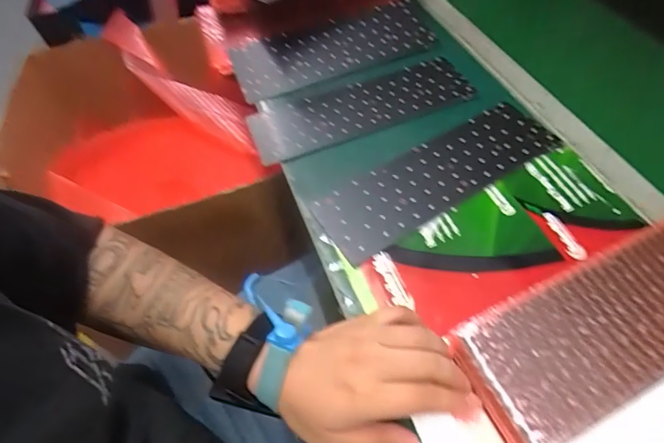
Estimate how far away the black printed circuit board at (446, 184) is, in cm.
47.8
